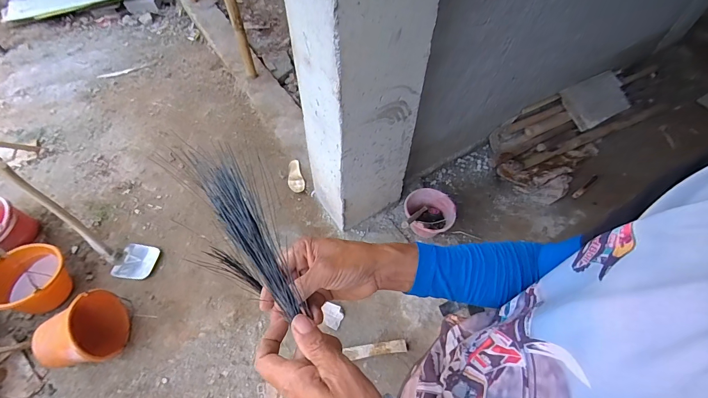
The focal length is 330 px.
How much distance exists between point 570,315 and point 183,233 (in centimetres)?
170.0

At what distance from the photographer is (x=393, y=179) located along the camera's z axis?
4.923ft

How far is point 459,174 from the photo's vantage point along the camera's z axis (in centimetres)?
190.8

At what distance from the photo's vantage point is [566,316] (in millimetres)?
277

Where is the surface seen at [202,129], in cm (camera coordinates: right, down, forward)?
(-95.8, -44.2, 208.4)

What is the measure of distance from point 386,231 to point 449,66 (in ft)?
2.613

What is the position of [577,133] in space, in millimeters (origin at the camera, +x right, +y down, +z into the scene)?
(1379, -401, 2037)

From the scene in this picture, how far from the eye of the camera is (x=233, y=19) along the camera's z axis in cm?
218.7

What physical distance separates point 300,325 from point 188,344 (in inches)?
51.15

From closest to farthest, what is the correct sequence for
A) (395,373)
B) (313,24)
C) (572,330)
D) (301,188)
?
1. (572,330)
2. (313,24)
3. (395,373)
4. (301,188)

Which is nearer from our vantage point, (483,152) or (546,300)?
(546,300)

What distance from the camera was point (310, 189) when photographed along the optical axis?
1.783m

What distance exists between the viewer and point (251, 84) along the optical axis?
234.4 cm

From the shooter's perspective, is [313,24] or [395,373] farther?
[395,373]

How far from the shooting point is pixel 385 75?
101.8 cm

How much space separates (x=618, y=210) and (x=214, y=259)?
2.091m

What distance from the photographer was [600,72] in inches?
87.97

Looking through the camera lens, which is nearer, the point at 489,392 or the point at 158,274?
the point at 489,392

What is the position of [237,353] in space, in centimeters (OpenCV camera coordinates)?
(-47.1, 62.4, 133.7)

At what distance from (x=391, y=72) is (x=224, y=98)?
1632 millimetres

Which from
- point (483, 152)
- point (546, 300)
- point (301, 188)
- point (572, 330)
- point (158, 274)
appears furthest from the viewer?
point (483, 152)

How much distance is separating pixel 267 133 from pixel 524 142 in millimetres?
1560

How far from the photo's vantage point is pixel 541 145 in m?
1.978
